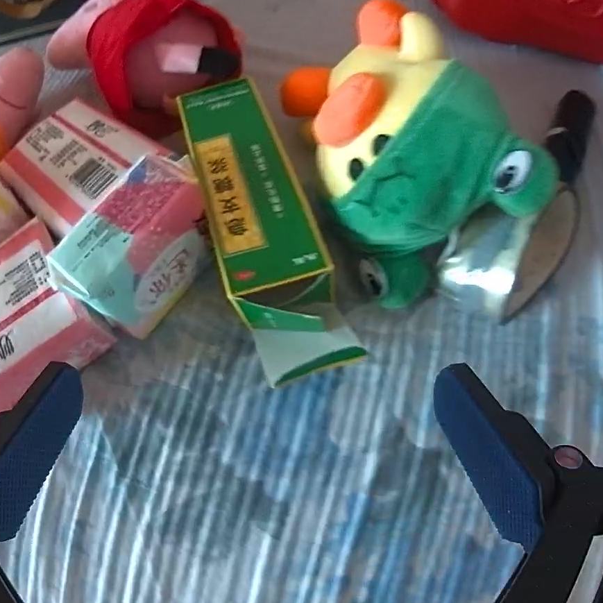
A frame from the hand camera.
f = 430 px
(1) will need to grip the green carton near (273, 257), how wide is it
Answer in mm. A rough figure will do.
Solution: 51 mm
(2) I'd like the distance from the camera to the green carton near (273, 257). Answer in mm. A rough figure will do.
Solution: 204 mm
